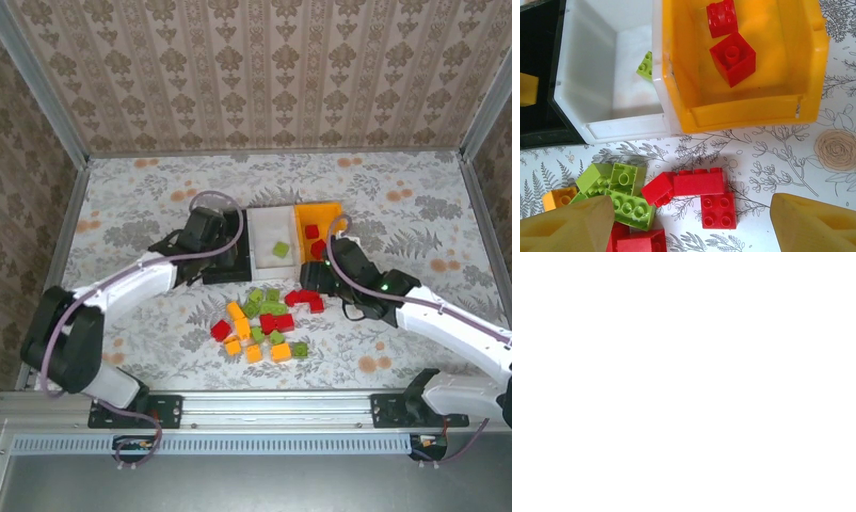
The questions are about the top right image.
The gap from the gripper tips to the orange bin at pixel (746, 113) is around 0.111 meters.
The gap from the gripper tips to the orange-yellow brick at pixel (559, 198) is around 0.224 meters.
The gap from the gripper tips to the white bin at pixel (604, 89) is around 0.221 meters.
